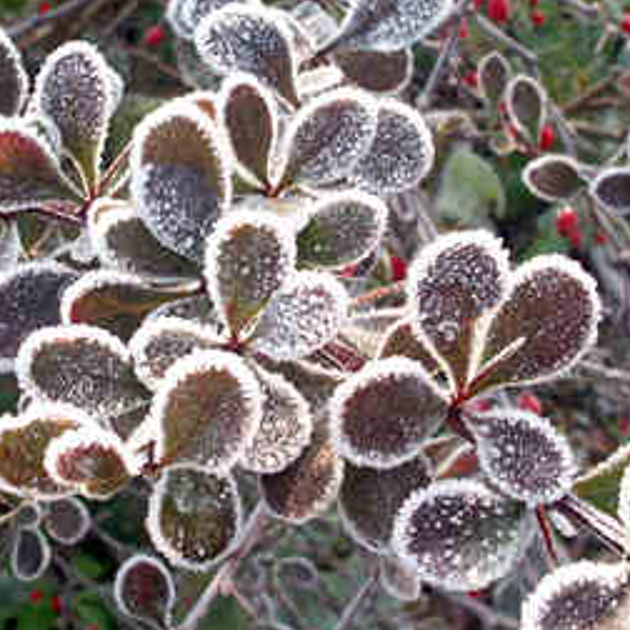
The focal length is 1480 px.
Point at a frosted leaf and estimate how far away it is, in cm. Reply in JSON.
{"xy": [181, 176], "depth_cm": 23.3}
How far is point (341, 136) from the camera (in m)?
0.256
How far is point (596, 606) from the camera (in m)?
0.209
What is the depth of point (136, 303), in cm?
24.5
